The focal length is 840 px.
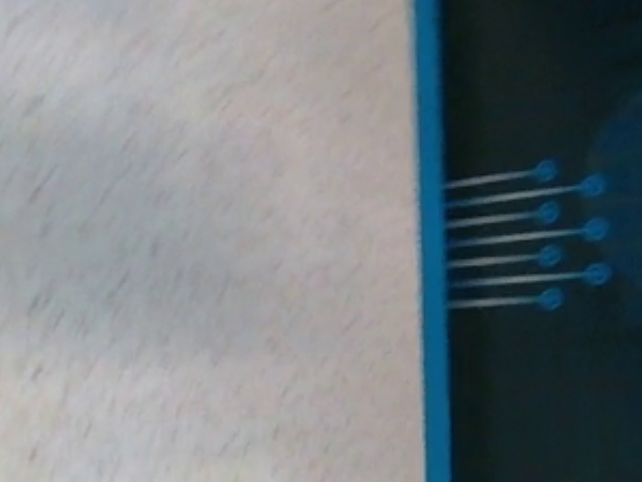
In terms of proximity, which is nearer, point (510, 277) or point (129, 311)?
point (129, 311)

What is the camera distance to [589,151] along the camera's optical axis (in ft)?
2.37

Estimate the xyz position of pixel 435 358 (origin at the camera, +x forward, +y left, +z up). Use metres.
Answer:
(0.744, -0.101, -0.105)

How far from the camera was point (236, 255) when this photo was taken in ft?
1.69

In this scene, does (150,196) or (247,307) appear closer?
(150,196)

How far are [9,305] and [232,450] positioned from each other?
17.8cm

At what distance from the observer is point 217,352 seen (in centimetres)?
49.2

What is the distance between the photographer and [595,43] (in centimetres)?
73.0

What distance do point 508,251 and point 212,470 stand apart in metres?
0.38

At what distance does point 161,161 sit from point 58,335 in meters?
0.12

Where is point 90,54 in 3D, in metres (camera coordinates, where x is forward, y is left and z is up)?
(0.434, 0.120, 0.097)

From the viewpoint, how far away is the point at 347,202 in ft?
2.07

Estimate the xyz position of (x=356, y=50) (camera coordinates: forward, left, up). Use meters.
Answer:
(0.666, -0.027, 0.148)

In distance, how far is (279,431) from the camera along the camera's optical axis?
53.4 cm

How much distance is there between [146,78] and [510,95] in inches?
15.92

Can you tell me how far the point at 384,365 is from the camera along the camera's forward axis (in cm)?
65.3

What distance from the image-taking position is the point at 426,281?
742 millimetres

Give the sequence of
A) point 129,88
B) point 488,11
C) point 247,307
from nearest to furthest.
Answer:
point 129,88 → point 247,307 → point 488,11

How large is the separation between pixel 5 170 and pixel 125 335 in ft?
0.35

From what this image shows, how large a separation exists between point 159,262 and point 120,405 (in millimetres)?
83

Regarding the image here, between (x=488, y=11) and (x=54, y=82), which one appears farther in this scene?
(x=488, y=11)

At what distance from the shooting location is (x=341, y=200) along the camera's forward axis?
2.053 feet

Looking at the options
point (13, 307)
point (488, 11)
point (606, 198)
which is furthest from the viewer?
point (488, 11)
